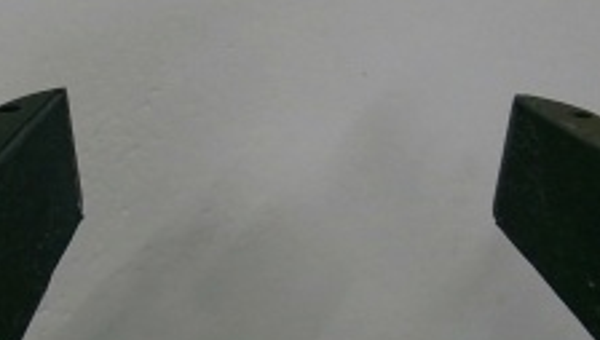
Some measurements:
the surface at (566,295) ↔ the surface at (14,140) distance - 8.7 cm
foreground pick, the surface at (488,311) vs the surface at (563,132) - The surface at (563,132)
the surface at (28,322) ↔ the surface at (563,132) distance - 8.6 cm
larger camera distance the surface at (14,140) or the surface at (413,327) - The surface at (413,327)
Distance (the surface at (488,311), the surface at (413,327)) - 1.8 cm
viewer distance to the surface at (566,295) - 9.5 cm
